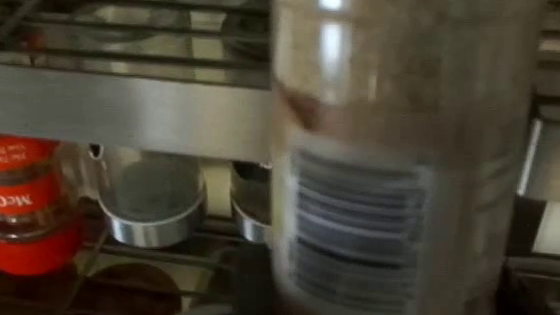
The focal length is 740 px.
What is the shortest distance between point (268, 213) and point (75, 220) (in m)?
0.087

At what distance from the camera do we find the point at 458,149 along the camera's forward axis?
11.8 cm

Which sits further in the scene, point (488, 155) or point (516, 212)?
point (516, 212)

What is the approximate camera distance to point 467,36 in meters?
0.109

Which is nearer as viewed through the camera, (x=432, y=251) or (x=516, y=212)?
(x=432, y=251)

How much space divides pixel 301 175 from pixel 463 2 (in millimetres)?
38

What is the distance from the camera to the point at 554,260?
32.7 cm

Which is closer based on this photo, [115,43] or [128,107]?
[128,107]

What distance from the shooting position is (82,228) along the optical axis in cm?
31.8

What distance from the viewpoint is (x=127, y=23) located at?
0.796 ft

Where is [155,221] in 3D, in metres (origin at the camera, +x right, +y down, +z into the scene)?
(-0.049, 0.025, 0.285)

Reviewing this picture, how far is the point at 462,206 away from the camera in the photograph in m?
0.123

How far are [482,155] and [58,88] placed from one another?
13.1cm

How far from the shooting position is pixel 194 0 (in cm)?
25.9

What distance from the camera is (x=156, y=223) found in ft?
0.934

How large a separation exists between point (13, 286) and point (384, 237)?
0.238 meters

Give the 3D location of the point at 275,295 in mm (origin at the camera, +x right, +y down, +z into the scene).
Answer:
(-1, 26, 138)
